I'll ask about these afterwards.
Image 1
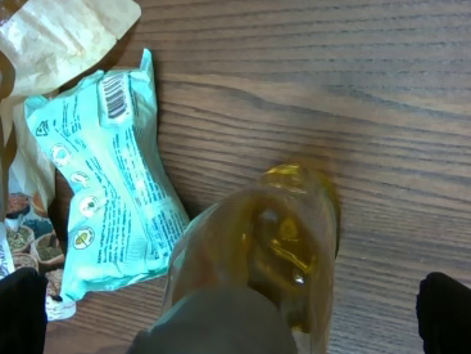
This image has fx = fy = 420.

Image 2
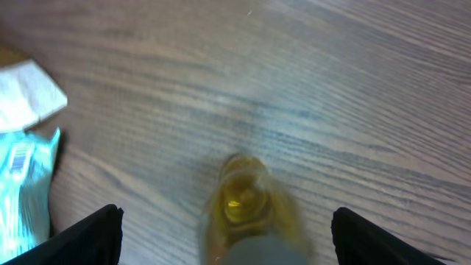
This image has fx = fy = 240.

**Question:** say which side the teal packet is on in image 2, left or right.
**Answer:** left

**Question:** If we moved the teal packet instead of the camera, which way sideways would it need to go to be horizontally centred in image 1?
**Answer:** right

